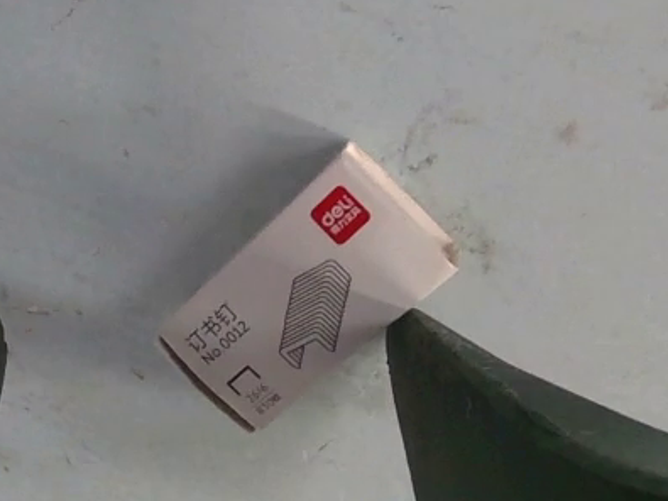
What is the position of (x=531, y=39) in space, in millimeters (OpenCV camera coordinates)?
(35, -38, 138)

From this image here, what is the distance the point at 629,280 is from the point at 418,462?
0.055 metres

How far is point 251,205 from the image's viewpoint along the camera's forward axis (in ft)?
0.503

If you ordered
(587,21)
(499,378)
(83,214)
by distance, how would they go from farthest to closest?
1. (83,214)
2. (587,21)
3. (499,378)

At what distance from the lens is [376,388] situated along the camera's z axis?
16.5cm

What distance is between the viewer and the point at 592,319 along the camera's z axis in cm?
15.5

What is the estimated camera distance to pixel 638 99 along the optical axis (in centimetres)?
14.0

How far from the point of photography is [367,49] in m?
0.140

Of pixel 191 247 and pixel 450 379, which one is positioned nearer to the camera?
pixel 450 379

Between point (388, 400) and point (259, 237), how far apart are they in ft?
0.172

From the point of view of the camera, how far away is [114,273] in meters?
0.162

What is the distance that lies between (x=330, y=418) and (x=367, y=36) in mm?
84

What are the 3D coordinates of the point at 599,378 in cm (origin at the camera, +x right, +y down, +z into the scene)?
(5.3, 2.6, 15.9)

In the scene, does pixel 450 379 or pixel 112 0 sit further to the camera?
pixel 112 0

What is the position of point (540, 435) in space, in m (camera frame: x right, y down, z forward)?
(0.023, 0.021, 0.088)

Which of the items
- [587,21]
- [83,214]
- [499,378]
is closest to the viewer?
[499,378]

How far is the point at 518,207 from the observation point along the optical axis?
5.84 inches

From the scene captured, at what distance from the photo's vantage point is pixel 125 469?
18.1 cm

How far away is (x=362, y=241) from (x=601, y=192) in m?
0.046

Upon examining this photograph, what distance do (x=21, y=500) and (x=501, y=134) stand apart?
6.07 inches

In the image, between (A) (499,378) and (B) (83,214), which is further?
(B) (83,214)

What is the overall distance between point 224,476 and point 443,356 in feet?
0.272

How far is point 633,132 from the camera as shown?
0.465 feet
